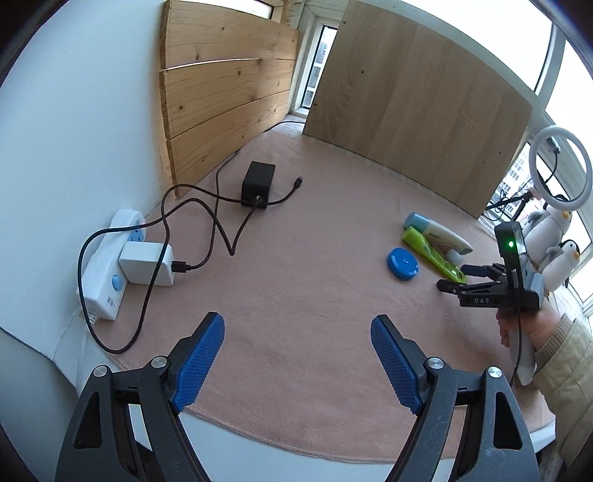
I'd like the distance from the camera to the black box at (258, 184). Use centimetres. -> It's roughly 28.7 centimetres from the lens.
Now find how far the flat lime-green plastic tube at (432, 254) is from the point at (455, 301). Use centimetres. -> Estimated: 8.7 centimetres.
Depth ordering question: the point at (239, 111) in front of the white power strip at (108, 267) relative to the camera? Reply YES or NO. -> NO
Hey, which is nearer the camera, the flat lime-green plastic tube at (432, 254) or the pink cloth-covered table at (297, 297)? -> The pink cloth-covered table, I think.
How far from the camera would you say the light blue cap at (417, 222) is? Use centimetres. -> Around 33.8 centimetres.
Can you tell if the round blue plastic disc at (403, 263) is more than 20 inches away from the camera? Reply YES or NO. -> NO
